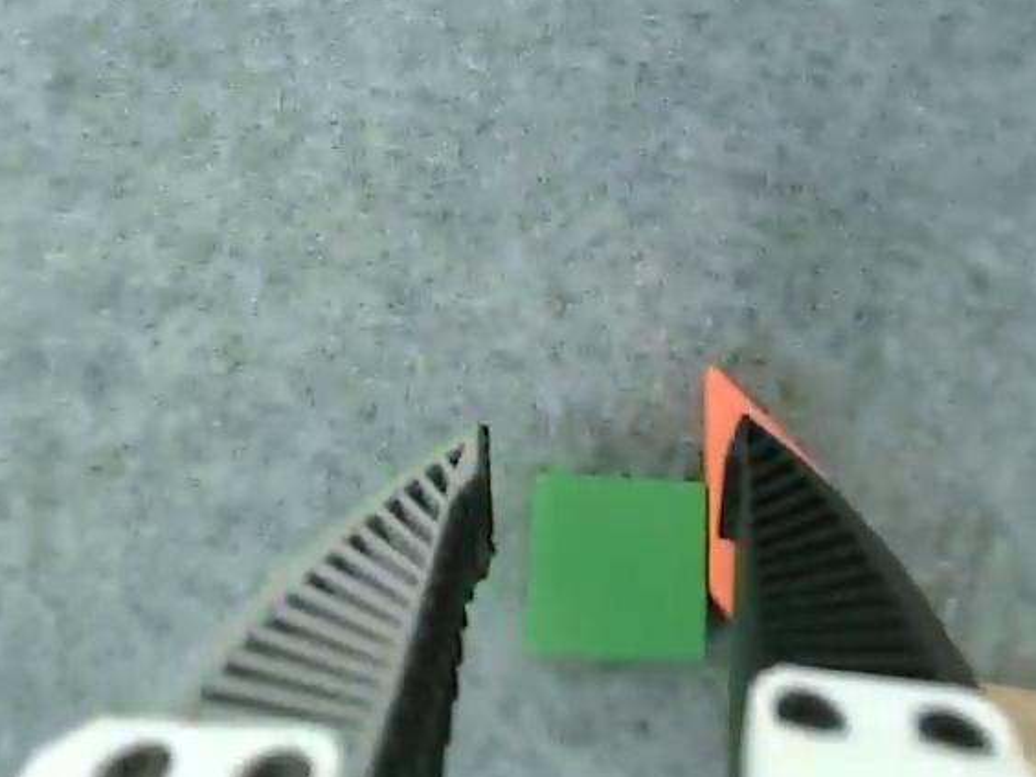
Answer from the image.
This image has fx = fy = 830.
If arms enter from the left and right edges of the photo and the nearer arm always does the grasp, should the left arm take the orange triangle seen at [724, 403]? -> no
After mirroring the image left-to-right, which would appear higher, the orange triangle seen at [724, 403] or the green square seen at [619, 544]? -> the orange triangle
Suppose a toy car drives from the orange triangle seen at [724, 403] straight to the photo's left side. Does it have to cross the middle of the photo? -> yes
